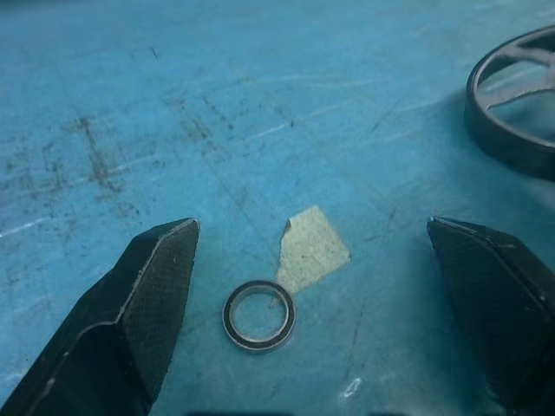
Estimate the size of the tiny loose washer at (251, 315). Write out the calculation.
True span ≈ 2.0 cm
Edge pixels: (223, 315), (295, 315)
Apparent span = 295 − 223 = 72 px
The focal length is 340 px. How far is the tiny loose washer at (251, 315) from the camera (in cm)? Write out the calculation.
Depth = focal length × true span / apparent span = 340 × 2.0 / 72 = 9.4 cm
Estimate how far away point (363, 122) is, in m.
0.15
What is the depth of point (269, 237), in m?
0.12
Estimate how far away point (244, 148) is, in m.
0.14
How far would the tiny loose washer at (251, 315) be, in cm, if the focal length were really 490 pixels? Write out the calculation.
Depth = focal length × true span / apparent span = 490 × 2.0 / 72 = 13.6 cm
